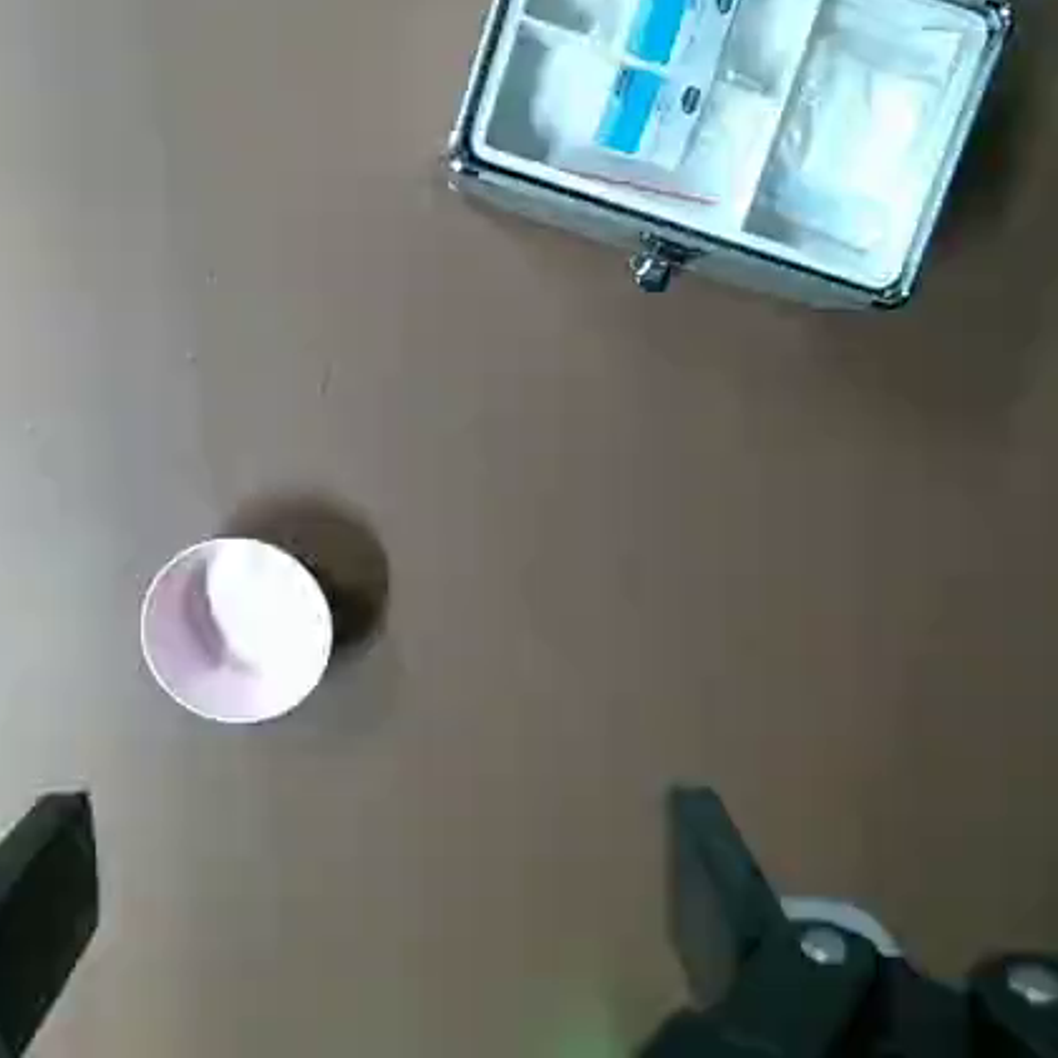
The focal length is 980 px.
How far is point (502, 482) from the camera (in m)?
0.638
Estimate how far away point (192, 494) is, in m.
0.641
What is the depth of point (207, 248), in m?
0.615
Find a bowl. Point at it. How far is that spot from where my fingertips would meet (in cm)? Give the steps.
Where the fingertips would meet: at (388, 799), depth: about 15.6 cm
Bowl: at (238, 631), depth: about 65.3 cm
Ahead = object depth - fingertip depth = 65.3 - 15.6 = 49.7 cm
Right of the fingertips: about -12.8 cm
Down from the fingertips: about 6.1 cm
Total distance = sqrt(ahead^2 + right^2 + down^2) = sqrt(49.7^2 + (-12.8)^2 + 6.1^2) = 51.7 cm
